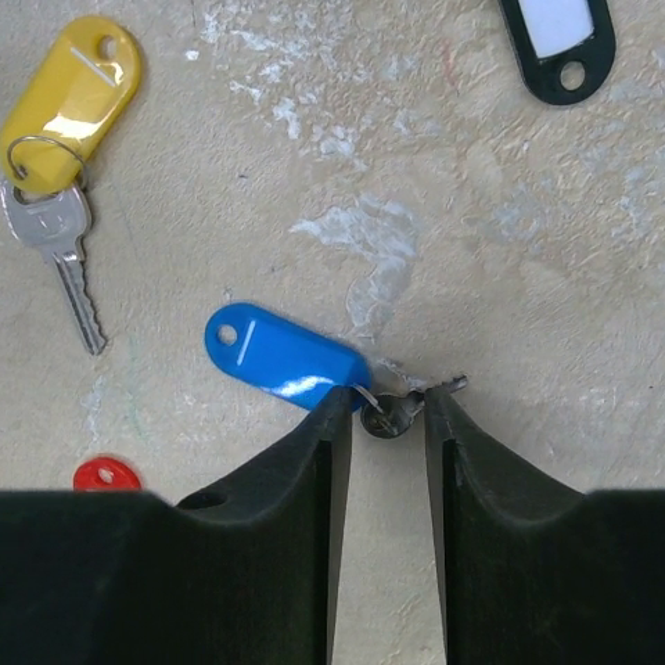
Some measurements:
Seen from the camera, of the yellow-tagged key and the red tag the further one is the red tag.
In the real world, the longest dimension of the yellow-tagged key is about 0.049 m.
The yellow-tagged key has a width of 0.022 m.
